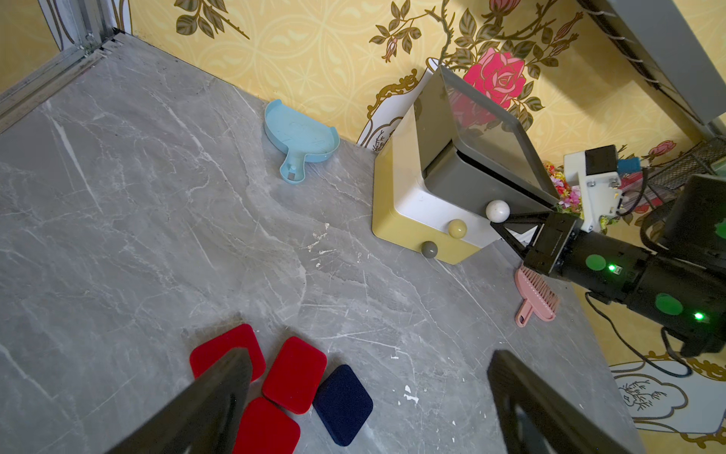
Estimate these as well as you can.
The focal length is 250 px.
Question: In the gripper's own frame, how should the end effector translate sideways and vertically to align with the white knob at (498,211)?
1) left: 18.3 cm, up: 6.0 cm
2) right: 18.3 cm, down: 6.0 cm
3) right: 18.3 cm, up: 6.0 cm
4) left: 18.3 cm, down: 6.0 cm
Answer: 2

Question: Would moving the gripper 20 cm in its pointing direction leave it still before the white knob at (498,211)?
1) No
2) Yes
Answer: 2

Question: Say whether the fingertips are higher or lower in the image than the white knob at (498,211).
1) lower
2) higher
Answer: 1

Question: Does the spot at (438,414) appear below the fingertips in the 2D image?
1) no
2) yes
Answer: 2

